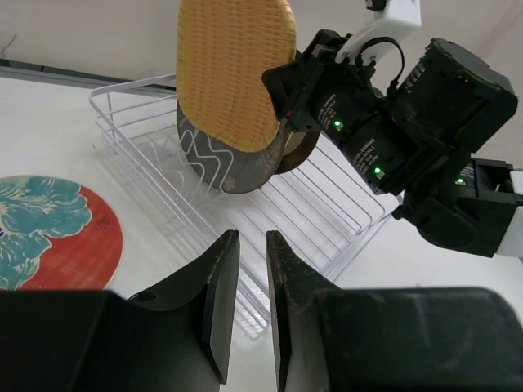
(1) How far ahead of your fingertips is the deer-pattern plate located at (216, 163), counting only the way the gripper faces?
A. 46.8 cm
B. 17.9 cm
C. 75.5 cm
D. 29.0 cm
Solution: D. 29.0 cm
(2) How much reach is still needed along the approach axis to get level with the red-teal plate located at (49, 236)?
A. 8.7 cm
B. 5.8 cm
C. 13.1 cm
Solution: C. 13.1 cm
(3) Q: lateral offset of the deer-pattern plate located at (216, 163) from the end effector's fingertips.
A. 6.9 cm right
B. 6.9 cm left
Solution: B. 6.9 cm left
